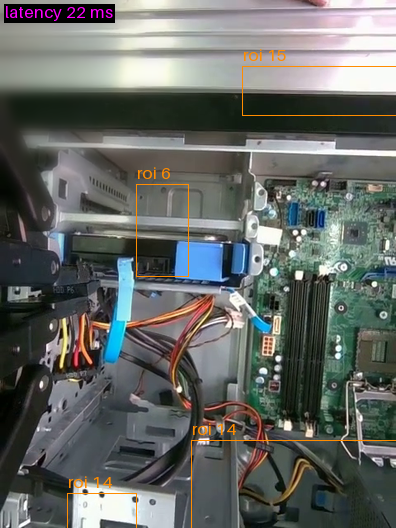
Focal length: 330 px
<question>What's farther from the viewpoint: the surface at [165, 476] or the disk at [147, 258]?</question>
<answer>surface at [165, 476]</answer>
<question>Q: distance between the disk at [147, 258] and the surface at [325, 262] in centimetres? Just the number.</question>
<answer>19.4</answer>
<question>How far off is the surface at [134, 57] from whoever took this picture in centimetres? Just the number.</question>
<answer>34.2</answer>
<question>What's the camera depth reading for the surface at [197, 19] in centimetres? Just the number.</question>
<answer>33.5</answer>
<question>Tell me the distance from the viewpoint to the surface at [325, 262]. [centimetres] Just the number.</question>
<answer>31.0</answer>
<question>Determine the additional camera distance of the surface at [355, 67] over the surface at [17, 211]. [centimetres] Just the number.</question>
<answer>22.1</answer>
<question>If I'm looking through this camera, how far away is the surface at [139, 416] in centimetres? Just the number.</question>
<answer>29.2</answer>
